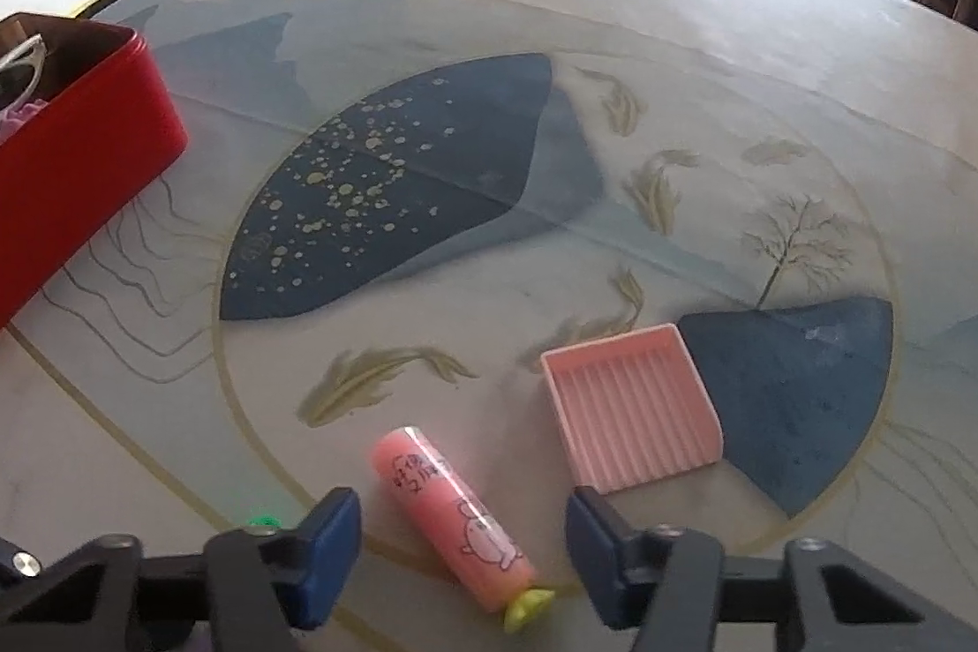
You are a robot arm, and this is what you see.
Q: Ignore everything else; how wide is the pink tube?
A: 0.7 in
Q: the red box vs the ribbed pink tray, which is further away
A: the red box
Q: distance from camera to the pink tube?
A: 6.1 in
